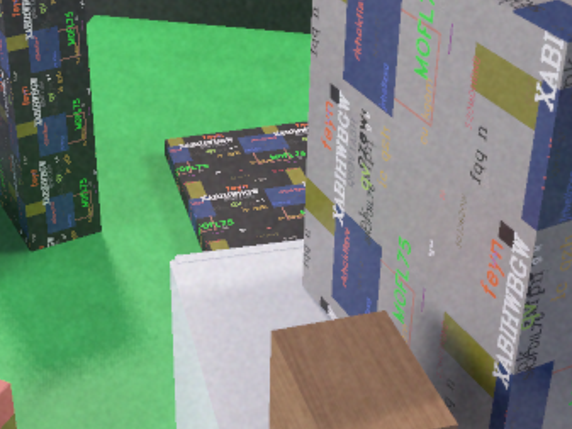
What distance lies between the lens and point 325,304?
569 millimetres

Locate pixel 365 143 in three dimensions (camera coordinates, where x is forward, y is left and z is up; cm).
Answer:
(48.8, -3.5, 3.2)

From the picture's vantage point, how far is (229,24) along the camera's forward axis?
4.039 ft

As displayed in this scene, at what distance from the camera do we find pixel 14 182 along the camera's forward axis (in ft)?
2.81

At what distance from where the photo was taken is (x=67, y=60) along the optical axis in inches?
31.38

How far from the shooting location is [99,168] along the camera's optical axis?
0.98 meters

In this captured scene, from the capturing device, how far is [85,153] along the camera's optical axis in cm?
84.7

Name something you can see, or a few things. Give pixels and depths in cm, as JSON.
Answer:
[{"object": "box", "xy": [493, 161], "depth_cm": 40.9}]

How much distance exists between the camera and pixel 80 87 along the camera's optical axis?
32.08 inches

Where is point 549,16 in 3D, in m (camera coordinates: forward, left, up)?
(0.372, -0.087, 0.066)

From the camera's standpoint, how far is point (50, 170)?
0.84 metres
